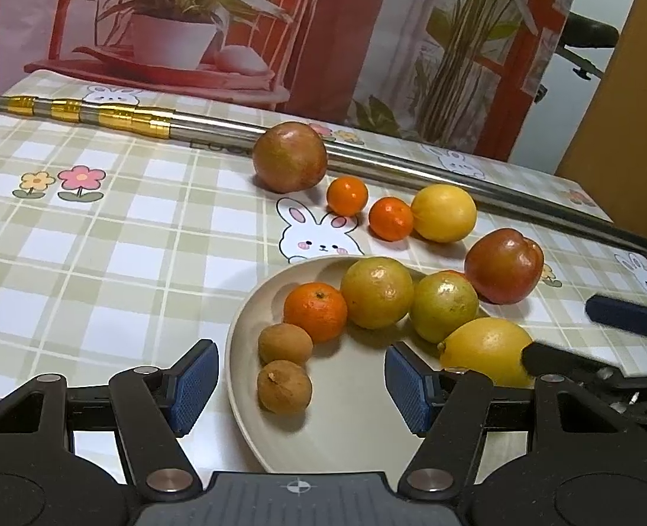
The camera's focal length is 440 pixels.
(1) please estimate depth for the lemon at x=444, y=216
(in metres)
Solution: Looks like 0.379m.
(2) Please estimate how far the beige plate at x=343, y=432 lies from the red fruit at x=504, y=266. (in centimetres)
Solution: ~19.2cm
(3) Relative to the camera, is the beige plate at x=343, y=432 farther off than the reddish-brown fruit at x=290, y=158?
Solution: no
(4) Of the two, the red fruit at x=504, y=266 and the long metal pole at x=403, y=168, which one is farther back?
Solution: The long metal pole is further.
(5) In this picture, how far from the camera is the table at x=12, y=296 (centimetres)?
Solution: Somewhere near 22.2cm.
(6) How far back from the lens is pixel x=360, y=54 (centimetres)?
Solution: Estimated at 70.8cm.
